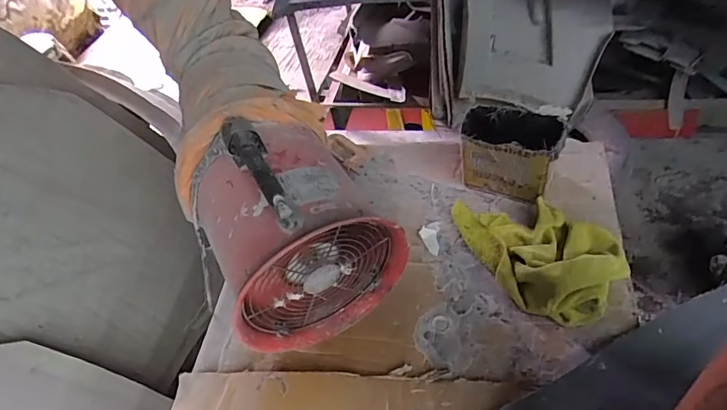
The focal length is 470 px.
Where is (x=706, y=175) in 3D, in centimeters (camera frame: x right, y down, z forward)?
(126.4, -10.8, 171.8)

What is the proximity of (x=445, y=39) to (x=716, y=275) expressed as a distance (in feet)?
3.644

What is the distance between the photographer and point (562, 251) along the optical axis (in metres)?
0.803

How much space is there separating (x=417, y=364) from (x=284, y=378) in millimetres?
218

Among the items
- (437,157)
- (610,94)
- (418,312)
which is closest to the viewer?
(418,312)

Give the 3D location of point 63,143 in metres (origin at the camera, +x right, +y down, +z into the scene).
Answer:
(-0.942, -0.193, 1.464)

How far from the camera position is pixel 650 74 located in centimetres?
207.8

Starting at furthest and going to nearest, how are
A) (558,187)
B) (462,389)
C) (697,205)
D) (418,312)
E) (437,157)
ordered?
1. (697,205)
2. (437,157)
3. (558,187)
4. (418,312)
5. (462,389)

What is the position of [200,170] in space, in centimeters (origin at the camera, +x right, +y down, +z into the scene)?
(-25.7, -5.4, 73.6)

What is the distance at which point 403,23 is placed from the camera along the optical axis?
2052mm

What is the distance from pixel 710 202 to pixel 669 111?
479 millimetres

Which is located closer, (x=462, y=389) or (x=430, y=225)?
(x=462, y=389)

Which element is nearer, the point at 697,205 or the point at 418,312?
the point at 418,312

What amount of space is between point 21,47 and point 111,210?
690 millimetres

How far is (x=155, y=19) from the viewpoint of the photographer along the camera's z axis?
118.2 centimetres

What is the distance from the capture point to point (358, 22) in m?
2.070

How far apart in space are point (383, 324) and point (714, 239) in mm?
1245

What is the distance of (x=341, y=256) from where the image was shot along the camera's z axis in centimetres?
70.6

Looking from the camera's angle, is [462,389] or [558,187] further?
[558,187]

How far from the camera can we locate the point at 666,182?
5.625ft

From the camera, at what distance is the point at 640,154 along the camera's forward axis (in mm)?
1722

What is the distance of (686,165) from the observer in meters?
1.747

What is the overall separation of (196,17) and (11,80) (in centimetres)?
80.7
